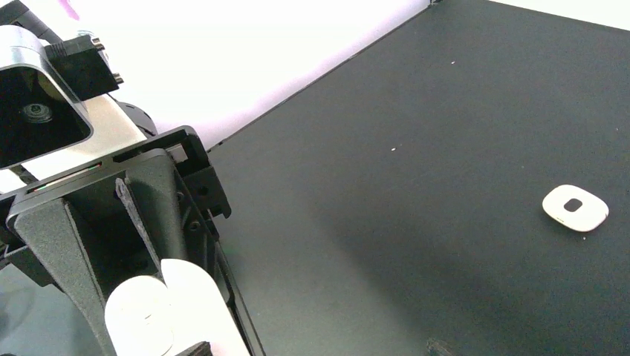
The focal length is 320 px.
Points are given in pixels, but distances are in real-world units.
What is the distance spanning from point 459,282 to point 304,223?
21.7 cm

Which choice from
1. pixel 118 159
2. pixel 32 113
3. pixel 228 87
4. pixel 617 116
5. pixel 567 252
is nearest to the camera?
pixel 32 113

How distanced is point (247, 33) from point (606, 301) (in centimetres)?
66.2

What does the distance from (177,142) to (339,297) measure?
0.294 m

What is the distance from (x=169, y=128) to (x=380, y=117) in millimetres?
430

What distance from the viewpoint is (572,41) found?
0.520m

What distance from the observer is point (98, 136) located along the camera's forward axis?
154 mm

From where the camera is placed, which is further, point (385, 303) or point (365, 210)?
point (365, 210)

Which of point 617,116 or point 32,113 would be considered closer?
point 32,113

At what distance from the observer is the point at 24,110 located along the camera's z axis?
0.115m

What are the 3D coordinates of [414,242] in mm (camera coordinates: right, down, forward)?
(129, 80, 402)

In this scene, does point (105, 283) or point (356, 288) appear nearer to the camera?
point (105, 283)

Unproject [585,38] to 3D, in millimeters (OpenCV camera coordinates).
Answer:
(442, -227, 514)

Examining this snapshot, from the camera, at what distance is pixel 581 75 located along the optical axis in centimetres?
47.4

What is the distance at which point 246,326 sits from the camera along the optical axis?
1.334 feet

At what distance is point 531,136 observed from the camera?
43.8cm

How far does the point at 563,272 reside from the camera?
1.079 ft

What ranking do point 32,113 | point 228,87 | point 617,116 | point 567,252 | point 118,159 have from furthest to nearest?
point 228,87 → point 617,116 → point 567,252 → point 118,159 → point 32,113

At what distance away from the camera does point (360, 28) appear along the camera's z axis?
74.4cm

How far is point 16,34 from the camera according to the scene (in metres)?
0.112

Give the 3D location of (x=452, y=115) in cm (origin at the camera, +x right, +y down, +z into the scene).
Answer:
(22.4, -10.1, 50.8)

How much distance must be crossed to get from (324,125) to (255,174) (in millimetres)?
154

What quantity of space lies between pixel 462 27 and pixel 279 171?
47.1 centimetres
